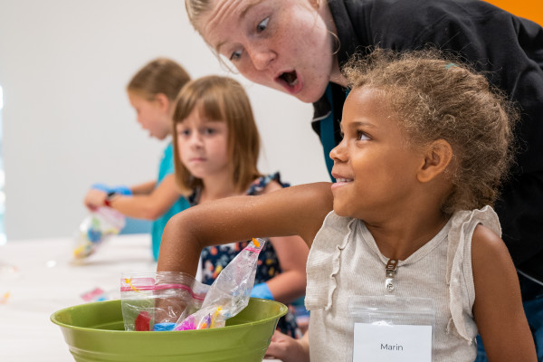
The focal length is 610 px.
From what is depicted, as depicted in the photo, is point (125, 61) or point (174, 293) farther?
point (125, 61)

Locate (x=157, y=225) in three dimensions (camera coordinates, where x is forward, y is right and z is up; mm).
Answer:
(2326, -433, -171)

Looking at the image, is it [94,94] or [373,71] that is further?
[94,94]

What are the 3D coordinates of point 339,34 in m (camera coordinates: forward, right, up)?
(1.17, 0.13, 0.28)

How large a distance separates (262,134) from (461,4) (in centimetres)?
252

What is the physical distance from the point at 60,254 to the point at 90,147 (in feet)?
5.99

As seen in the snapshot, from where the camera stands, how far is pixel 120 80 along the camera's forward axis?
13.3ft

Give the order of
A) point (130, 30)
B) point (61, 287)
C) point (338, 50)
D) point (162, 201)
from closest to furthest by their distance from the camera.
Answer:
1. point (338, 50)
2. point (61, 287)
3. point (162, 201)
4. point (130, 30)

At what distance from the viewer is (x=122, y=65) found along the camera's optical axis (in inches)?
159

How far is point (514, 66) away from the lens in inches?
39.5

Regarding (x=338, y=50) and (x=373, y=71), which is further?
(x=338, y=50)

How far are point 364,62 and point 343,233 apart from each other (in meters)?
0.28

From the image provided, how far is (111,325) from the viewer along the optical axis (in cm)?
84

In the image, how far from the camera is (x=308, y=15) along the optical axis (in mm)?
1187

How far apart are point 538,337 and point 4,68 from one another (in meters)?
3.88

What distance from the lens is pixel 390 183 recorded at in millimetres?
823

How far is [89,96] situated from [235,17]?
3138 mm

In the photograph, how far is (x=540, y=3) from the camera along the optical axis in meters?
1.75

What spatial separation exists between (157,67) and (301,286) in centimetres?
134

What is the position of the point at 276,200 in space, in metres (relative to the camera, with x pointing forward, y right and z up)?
(0.92, 0.01, -0.03)

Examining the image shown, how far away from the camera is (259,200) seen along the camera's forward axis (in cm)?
92

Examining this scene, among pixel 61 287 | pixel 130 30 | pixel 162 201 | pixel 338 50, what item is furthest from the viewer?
pixel 130 30

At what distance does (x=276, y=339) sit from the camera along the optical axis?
1.00 metres
